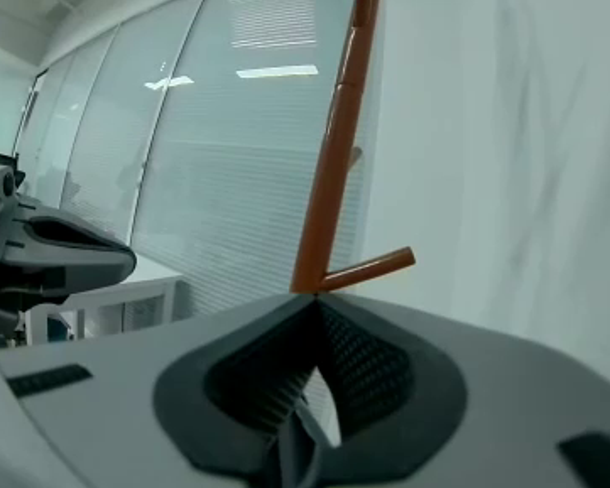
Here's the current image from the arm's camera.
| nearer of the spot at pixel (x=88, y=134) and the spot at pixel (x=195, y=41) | the spot at pixel (x=195, y=41) |
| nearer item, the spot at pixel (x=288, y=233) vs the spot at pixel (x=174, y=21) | the spot at pixel (x=288, y=233) |
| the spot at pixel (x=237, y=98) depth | 89.0 cm |
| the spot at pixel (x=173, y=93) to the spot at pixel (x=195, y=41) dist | 31.4 cm |
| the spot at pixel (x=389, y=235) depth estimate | 71.1 cm |
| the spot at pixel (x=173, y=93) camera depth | 101.0 cm |
